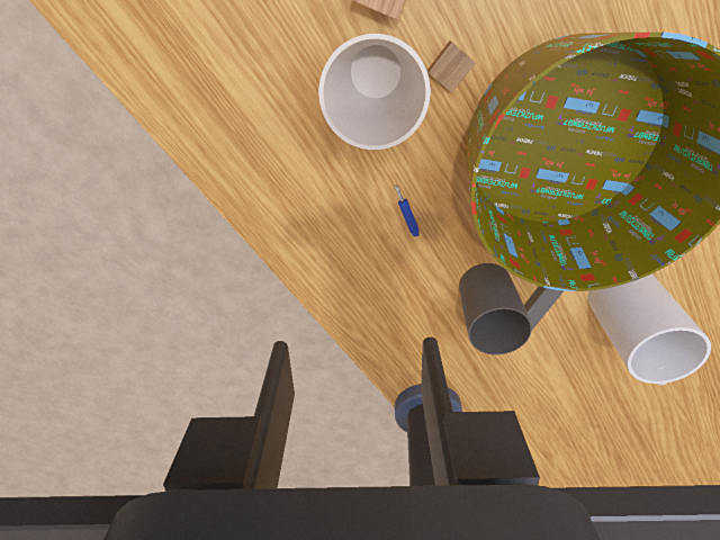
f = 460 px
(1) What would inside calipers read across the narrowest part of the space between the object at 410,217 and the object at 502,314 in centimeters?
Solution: 7.2 centimetres.
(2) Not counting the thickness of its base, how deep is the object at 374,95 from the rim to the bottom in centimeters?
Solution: 8.2 centimetres.
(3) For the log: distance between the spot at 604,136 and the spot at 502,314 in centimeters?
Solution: 20.0 centimetres.
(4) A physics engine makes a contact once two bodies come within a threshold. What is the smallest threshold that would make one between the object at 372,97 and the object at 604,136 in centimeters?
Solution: 4.5 centimetres.
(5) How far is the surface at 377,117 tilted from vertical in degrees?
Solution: 10°.
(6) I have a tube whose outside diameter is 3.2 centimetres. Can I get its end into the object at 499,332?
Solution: Yes.
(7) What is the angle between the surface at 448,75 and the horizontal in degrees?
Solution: 0°.
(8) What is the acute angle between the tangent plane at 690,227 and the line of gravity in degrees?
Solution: 7°.
